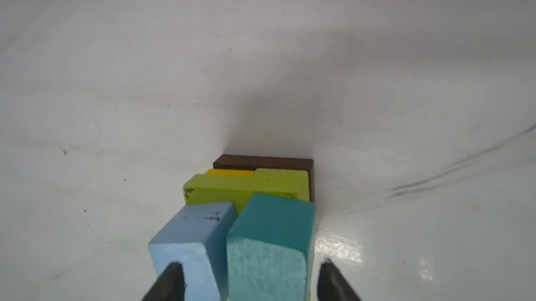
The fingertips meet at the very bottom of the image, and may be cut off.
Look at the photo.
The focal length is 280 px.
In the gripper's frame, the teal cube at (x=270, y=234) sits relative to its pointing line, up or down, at 6 millimetres up.
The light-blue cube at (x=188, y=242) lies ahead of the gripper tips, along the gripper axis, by 16 millimetres.
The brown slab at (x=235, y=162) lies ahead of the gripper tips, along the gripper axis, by 81 millimetres.
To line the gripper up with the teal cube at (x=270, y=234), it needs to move 9 millimetres to the right.
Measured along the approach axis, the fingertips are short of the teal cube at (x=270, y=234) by 12 millimetres.
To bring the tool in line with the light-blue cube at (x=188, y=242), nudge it left.
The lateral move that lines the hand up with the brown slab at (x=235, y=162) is 7 millimetres to the left.
